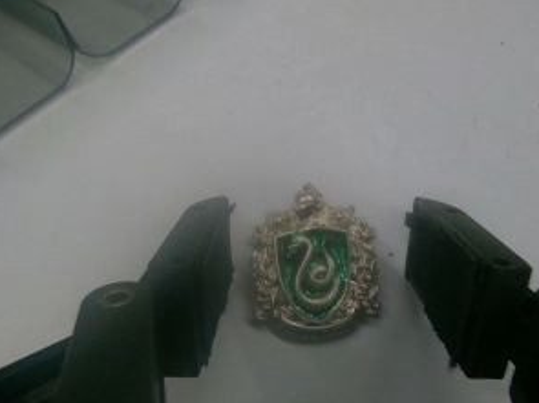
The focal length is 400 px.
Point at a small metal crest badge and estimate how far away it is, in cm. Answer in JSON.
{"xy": [313, 265], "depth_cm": 9.1}
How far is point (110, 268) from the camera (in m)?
0.114
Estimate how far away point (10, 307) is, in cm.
10.9
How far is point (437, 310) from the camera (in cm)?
8.1
